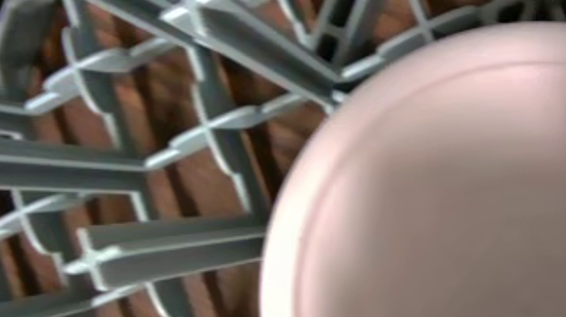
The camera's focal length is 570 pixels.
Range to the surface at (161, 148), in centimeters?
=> 22.3
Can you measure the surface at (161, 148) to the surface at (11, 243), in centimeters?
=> 7.7
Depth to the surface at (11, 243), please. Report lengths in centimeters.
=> 24.8
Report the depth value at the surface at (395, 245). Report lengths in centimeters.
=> 9.5
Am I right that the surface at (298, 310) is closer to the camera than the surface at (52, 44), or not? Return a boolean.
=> True
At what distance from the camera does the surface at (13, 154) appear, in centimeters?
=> 16.1
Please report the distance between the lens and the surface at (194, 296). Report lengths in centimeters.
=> 21.2
